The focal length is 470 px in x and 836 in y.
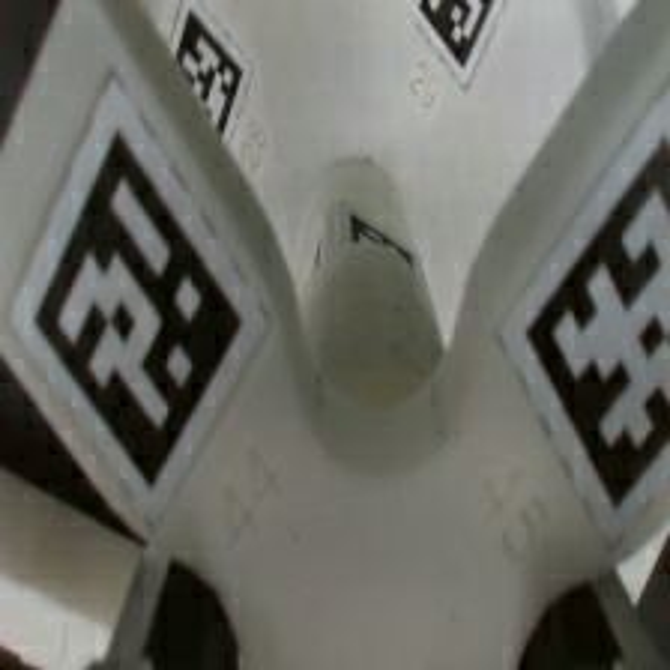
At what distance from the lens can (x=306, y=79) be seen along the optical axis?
0.17 m

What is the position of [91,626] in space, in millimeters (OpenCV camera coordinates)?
(-101, 68, 192)

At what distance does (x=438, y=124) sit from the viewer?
0.554ft

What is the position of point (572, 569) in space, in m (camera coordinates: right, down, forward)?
(0.033, 0.019, 0.068)

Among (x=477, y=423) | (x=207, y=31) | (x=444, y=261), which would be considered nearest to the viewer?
(x=477, y=423)

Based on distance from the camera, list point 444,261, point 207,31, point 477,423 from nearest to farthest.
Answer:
1. point 477,423
2. point 207,31
3. point 444,261

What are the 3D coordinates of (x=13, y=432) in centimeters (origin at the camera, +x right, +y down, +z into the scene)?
(-13.6, 2.4, 19.7)

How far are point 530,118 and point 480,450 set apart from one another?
0.415 ft

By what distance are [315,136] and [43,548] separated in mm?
145

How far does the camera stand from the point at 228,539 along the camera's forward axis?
0.222 ft

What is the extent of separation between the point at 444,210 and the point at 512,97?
32mm

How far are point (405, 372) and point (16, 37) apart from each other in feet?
0.51

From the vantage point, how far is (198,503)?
0.217 ft

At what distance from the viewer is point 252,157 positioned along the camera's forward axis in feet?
0.56

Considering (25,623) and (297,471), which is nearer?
(297,471)

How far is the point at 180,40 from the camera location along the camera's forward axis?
0.16m

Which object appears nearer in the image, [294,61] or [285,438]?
[285,438]

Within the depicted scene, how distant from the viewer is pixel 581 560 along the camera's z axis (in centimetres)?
6.7

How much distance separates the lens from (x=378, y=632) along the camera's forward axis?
7.2 centimetres

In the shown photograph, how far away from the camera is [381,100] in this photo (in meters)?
0.17

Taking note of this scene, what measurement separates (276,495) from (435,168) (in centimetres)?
12.4

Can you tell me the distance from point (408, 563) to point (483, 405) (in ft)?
0.06

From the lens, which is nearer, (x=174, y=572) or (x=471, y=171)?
(x=174, y=572)
